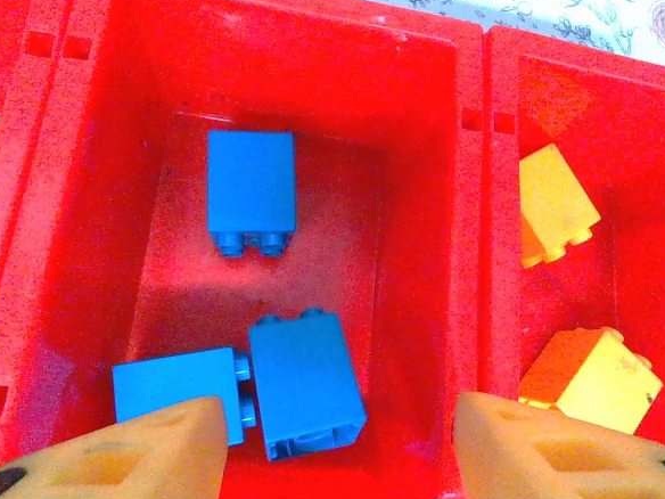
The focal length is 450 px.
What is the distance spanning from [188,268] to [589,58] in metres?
0.165

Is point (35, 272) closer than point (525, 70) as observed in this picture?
Yes

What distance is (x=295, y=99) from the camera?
0.176 metres

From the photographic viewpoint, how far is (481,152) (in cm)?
13.1

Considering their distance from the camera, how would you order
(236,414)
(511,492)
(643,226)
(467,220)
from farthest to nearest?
(643,226) → (236,414) → (467,220) → (511,492)

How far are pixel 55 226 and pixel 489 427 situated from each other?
106 mm

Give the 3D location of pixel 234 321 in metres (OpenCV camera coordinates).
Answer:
(-0.040, 0.030, 0.183)

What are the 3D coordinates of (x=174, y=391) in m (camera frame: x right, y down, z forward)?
(-0.052, 0.046, 0.145)

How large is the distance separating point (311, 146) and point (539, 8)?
0.518 ft

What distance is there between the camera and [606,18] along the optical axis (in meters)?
0.250

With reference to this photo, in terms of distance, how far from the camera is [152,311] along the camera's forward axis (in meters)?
0.178

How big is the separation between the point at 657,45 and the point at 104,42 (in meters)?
0.290

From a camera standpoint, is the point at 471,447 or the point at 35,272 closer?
the point at 471,447

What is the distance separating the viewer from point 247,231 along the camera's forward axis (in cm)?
16.1

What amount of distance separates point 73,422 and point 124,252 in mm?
57

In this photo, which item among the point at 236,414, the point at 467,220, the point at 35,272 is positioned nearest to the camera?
the point at 35,272

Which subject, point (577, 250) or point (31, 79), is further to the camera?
point (577, 250)

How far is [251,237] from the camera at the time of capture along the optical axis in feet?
0.555

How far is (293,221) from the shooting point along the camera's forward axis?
6.43 inches

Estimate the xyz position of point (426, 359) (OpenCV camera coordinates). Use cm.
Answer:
(2.8, 3.2, 13.0)

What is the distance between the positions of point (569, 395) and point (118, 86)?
0.190 metres

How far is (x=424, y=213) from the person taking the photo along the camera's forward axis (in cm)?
14.8

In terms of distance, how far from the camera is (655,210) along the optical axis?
19.7 cm
